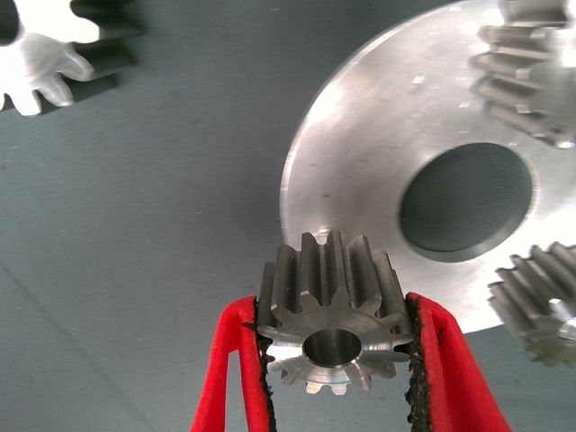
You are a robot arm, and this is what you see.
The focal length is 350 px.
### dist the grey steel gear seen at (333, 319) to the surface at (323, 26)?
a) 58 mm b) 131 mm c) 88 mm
c

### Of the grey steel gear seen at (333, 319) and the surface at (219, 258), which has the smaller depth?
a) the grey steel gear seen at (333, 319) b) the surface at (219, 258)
a

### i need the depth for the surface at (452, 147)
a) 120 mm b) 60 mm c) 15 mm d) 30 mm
a

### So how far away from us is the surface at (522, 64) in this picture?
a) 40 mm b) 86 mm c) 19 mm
b

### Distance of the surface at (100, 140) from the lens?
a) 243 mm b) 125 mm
b

